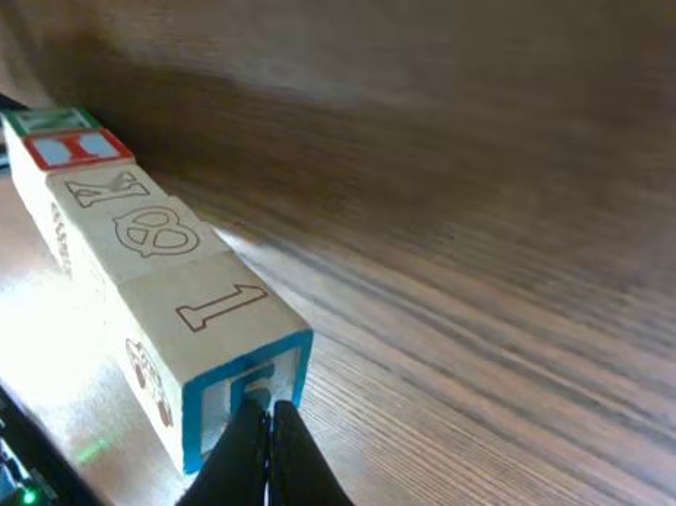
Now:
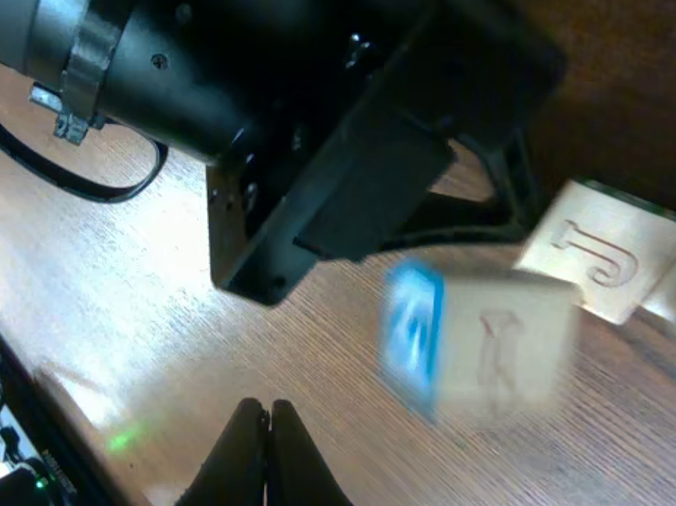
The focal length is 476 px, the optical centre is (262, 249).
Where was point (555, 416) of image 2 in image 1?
hidden
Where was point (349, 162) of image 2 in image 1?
moved
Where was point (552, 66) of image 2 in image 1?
moved
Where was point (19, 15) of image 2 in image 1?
out of view
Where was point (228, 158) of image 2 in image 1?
out of view
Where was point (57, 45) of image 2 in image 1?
out of view
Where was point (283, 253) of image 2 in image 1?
moved
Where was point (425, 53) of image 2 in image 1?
moved
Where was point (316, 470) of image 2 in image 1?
on the gripper
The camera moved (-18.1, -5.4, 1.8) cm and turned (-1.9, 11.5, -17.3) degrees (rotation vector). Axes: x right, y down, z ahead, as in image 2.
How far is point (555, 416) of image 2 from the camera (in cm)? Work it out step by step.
Same point in image 1: hidden, so can't triangulate
Depth ≈ 16.8 cm
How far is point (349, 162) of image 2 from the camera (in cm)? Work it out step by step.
Same point in image 1: it moved, so can't triangulate
Depth ≈ 7.4 cm
